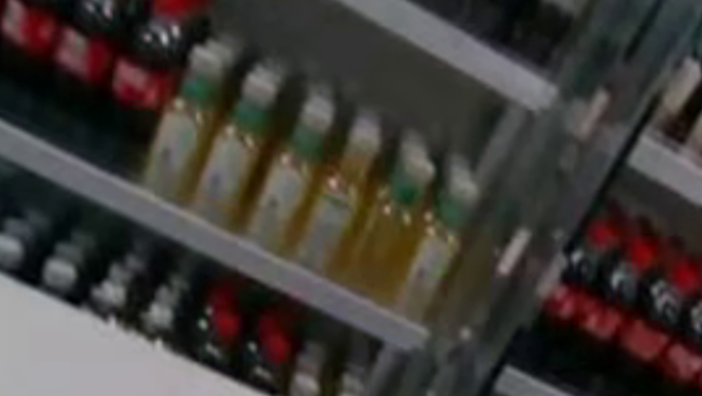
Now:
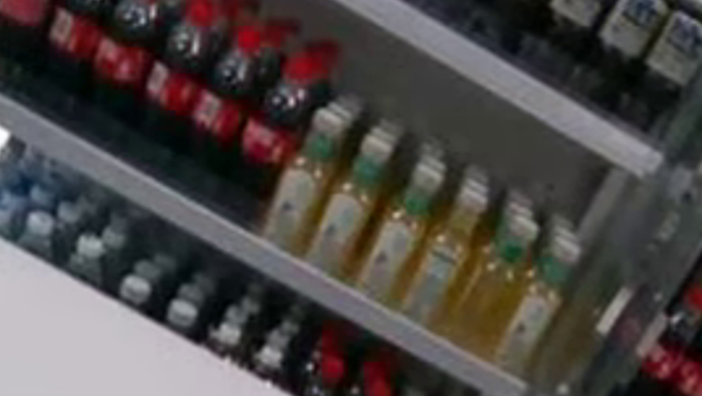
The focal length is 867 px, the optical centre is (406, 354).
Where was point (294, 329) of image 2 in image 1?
[184, 285]
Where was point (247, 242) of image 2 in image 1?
[126, 194]
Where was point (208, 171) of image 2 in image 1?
[76, 118]
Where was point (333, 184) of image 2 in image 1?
[216, 129]
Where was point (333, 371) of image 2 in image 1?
[228, 327]
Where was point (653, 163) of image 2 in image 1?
[549, 98]
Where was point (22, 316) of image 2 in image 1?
out of view
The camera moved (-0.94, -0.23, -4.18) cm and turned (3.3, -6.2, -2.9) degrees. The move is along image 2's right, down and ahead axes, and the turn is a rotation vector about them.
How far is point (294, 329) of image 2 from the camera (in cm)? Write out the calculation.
Same point in image 1: (184, 285)
Lens distortion: small
Corrected for the turn = (184, 285) rotated by (-3.3, 6.2, 2.9) degrees = (285, 328)
Shift in x = 285 - 294 = -9 px, too small to triangulate
Estimated depth ≈ 133.7 cm
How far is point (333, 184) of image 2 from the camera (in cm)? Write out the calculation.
Same point in image 1: (216, 129)
Lens distortion: small
Corrected for the turn = (216, 129) rotated by (-3.3, 6.2, 2.9) degrees = (324, 178)
Shift in x = 324 - 333 = -9 px, too small to triangulate
Estimated depth ≈ 117.5 cm
